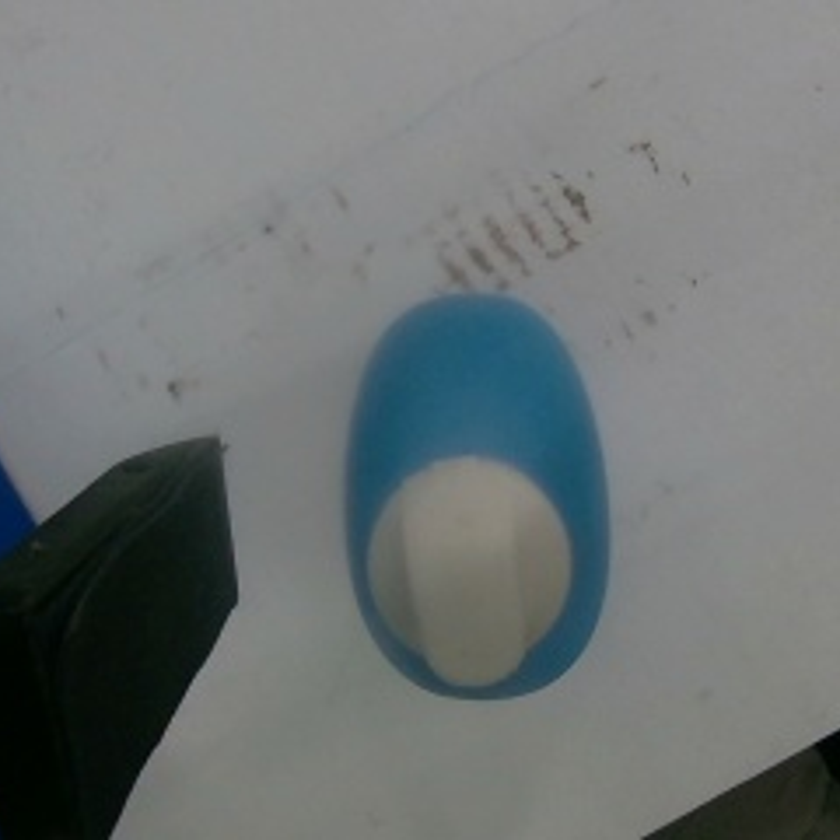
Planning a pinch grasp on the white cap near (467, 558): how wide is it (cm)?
3.2 centimetres
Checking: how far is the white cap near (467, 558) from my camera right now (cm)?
11.6 centimetres
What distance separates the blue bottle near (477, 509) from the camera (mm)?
119 millimetres
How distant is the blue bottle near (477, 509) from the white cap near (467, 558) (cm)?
0.8 centimetres
